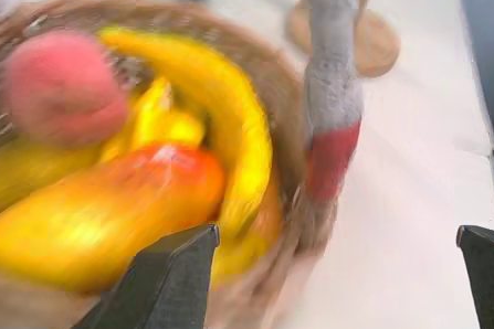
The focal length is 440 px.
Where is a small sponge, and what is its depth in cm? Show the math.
Pixel: (65, 98)
Edges: (50, 32), (78, 145)
Span in pixels = sqrt((78 - 50)^2 + (145 - 32)^2) = 116 px
Physical span ≈ 5.3 cm
Distance from the camera = focal length * physical span / span in pixels = 440 * 5.3 / 116 = 20.1 cm
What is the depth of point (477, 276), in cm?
9.4
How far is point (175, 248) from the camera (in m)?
0.079
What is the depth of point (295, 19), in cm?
44.4
